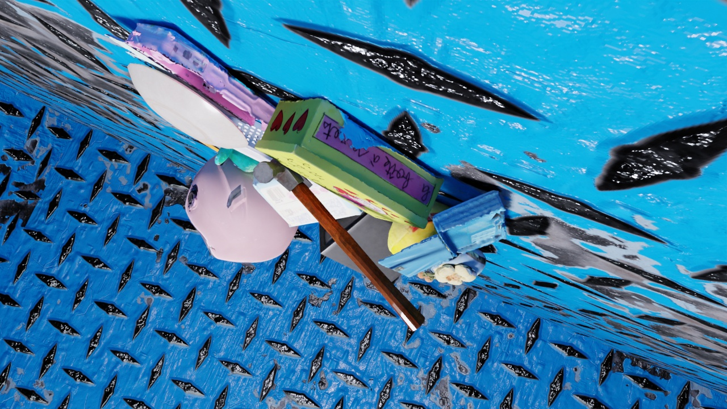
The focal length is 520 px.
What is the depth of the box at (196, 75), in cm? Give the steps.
Edge pixels: (131, 32), (271, 116)
Physical size ≈ 21.3 cm
Apparent size = √((271 - 131)² + (116 - 32)²) = 163 px
Distance from the camera = focal length · physical size / apparent size = 520 · 21.3 / 163 = 68.0 cm
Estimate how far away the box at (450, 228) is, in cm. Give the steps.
Edge pixels: (379, 262), (505, 209)
Physical size ≈ 19.6 cm
Apparent size = √((505 - 379)² + (262 - 209)²) = 137 px
Distance from the camera = focal length · physical size / apparent size = 520 · 19.6 / 137 = 74.4 cm
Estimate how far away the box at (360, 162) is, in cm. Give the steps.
Edge pixels: (273, 113), (431, 208)
Physical size ≈ 24.0 cm
Apparent size = √((431 - 273)² + (208 - 113)²) = 184 px
Distance from the camera = focal length · physical size / apparent size = 520 · 24.0 / 184 = 67.8 cm
